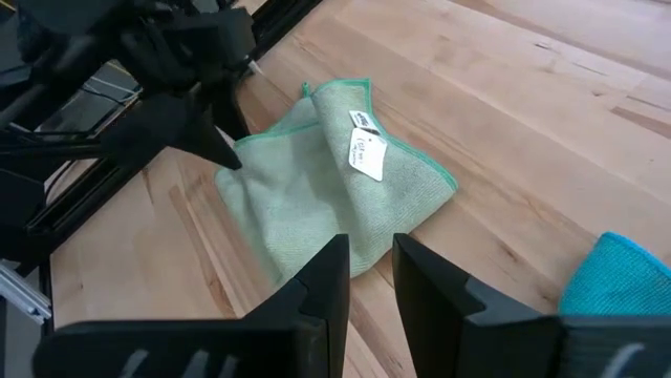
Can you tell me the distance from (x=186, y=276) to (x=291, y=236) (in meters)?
0.135

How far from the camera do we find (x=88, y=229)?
19.05 inches

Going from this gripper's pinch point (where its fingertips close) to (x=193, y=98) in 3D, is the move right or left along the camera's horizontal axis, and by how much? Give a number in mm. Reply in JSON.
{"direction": "left", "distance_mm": 122}

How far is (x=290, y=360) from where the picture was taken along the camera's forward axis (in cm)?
3.6

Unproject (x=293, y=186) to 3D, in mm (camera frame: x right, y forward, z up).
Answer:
(-52, 365, 3)

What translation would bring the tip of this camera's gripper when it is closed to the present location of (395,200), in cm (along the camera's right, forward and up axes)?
(3.5, 17.7, 1.0)

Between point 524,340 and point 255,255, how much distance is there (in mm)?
327

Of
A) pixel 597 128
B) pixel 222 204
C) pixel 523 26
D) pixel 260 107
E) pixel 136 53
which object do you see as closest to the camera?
pixel 136 53

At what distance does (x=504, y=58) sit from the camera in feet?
1.082

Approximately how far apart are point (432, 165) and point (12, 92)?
81.6cm

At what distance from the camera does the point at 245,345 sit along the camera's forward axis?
3.5 centimetres

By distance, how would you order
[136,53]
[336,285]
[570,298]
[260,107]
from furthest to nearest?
[260,107] > [136,53] > [570,298] > [336,285]

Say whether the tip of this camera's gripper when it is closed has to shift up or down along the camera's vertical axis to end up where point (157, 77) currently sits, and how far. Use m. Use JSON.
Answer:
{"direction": "up", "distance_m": 0.099}

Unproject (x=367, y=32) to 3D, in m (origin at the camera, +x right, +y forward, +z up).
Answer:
(0.033, 0.430, 0.199)

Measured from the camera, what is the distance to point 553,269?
0.238 metres

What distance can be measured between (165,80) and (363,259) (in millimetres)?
206

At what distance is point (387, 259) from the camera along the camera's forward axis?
289 mm

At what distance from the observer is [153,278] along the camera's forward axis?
15.30 inches

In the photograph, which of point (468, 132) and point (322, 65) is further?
point (322, 65)

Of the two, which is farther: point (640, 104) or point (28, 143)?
point (28, 143)

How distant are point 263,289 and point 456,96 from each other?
264mm

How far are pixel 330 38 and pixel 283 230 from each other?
270 millimetres

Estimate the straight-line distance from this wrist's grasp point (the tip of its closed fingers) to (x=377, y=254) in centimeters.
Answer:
17.9

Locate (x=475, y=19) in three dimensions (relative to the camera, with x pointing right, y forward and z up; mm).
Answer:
(145, 367, 184)

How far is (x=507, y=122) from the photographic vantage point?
30.0 cm

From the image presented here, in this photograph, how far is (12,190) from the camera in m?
0.523

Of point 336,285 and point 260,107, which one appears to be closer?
point 336,285
